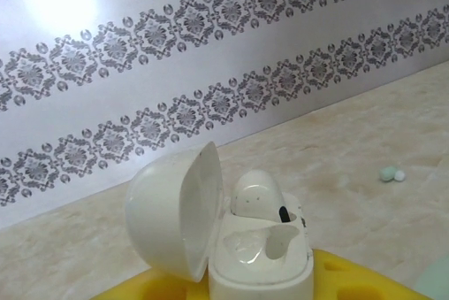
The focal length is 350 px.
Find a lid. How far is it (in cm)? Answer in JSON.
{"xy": [174, 196], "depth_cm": 6.5}
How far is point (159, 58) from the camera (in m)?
0.52
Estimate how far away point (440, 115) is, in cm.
49.4
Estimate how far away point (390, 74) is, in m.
0.65
